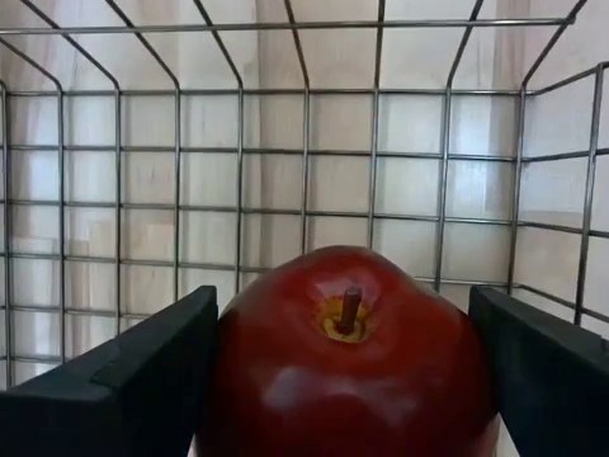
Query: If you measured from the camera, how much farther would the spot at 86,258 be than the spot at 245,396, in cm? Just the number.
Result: 10.9
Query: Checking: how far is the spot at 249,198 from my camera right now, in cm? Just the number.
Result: 17.8
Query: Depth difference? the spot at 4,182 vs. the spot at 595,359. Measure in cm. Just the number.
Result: 12.8
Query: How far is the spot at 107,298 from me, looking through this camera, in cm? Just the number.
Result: 19.0
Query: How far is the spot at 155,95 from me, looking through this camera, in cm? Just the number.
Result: 18.1
